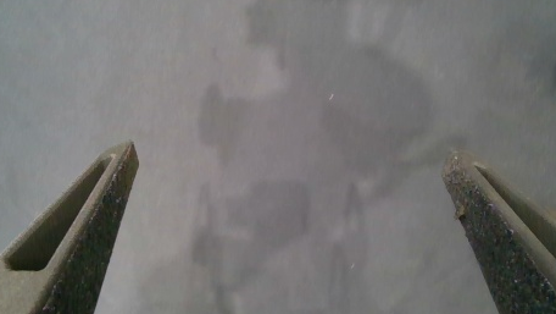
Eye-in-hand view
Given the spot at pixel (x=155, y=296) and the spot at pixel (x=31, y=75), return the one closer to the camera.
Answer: the spot at pixel (x=31, y=75)
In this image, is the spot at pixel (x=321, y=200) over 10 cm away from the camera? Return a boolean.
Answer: true
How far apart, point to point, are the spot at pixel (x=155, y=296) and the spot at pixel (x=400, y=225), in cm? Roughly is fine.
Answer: ~21 cm
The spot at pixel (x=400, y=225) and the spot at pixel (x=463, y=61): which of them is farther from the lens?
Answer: the spot at pixel (x=400, y=225)
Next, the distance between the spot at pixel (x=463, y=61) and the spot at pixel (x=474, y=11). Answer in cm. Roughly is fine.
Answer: ~3 cm
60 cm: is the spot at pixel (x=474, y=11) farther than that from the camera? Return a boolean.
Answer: false
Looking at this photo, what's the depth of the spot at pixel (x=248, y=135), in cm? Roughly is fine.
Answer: ~28 cm
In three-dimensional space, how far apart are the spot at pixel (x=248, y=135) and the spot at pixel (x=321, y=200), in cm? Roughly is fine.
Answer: ~7 cm
